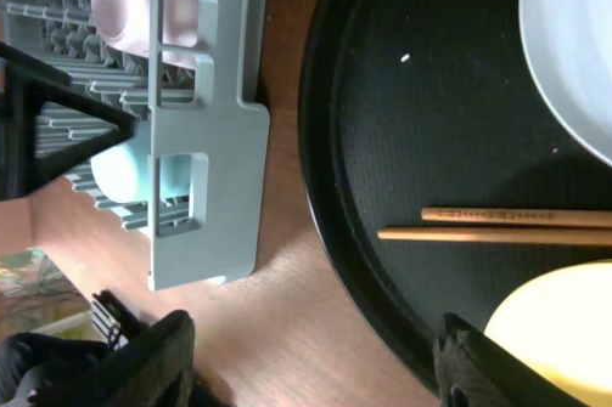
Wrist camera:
Distance from the claw tips to the black tray located at (430,131) is estimated at 17.9 centimetres.
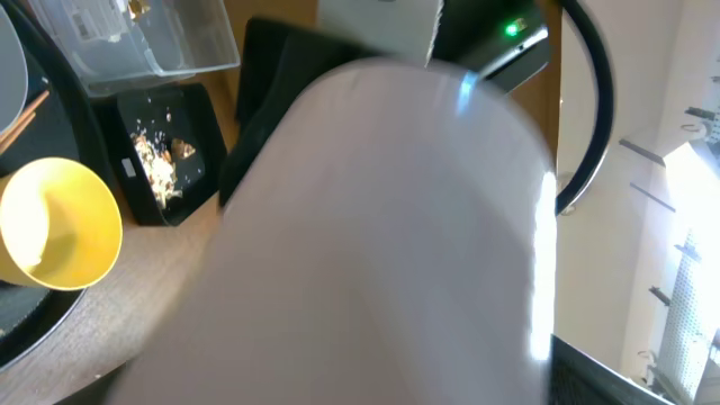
Distance from the claw tips to the cup located at (61,223) is estimated at 40.2 centimetres.
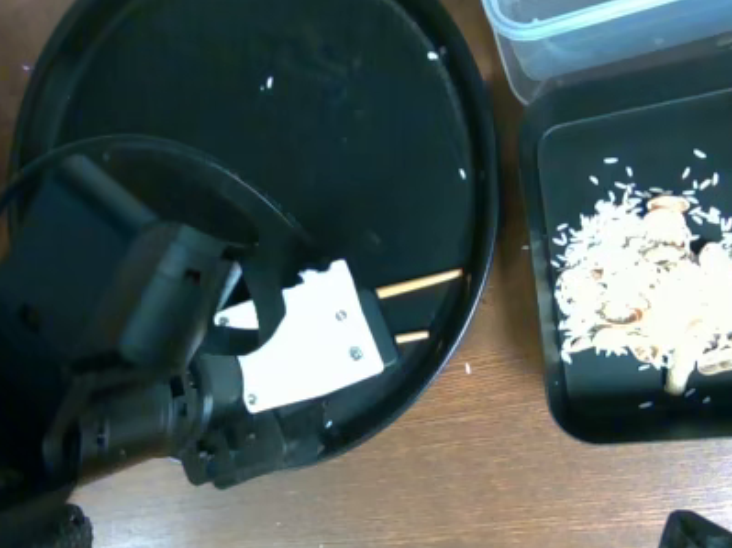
Distance from the claw tips to the black tray located at (716,105) is estimated at 32.6 centimetres.
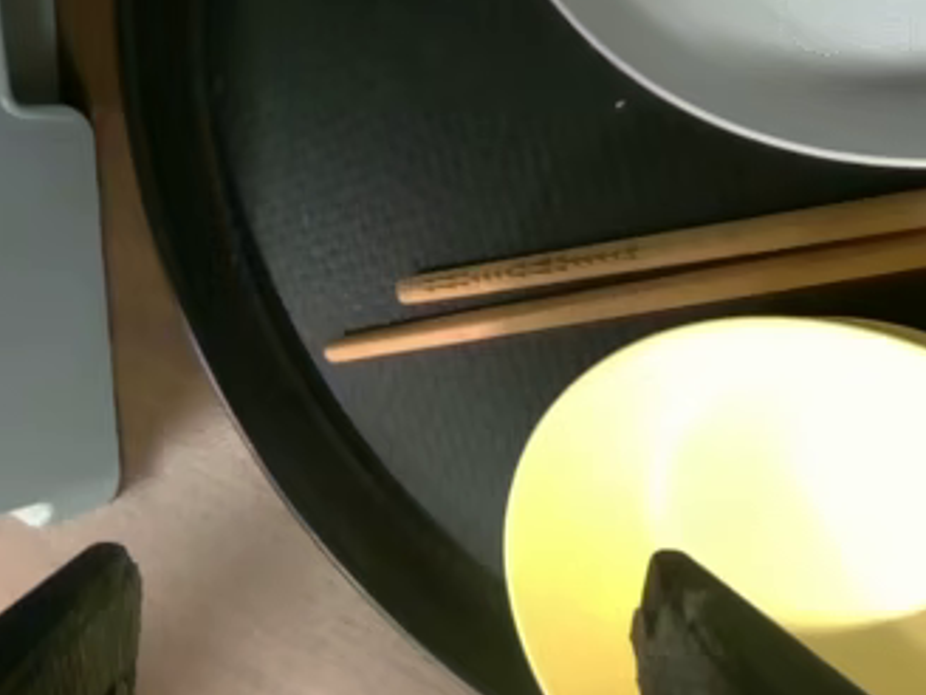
Distance from the claw tips to the black tray located at (393,131) is estimated at 17.4 centimetres.
